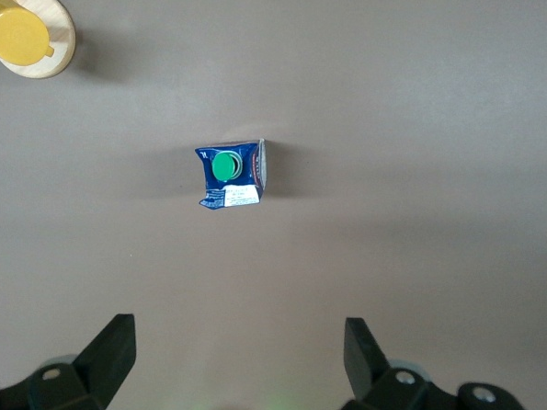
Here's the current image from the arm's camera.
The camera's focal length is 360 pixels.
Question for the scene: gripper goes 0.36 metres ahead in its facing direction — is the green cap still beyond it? no
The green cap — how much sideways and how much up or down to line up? 0.030 metres to the left / 0.084 metres up
